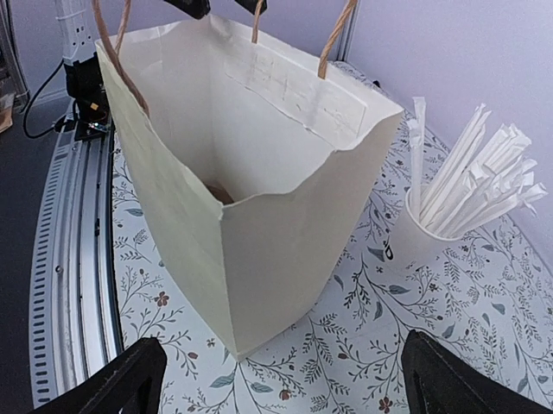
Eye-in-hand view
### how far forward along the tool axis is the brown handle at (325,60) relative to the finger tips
4.8 inches

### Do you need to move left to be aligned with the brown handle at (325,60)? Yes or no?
No

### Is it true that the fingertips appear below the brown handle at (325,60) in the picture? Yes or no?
Yes

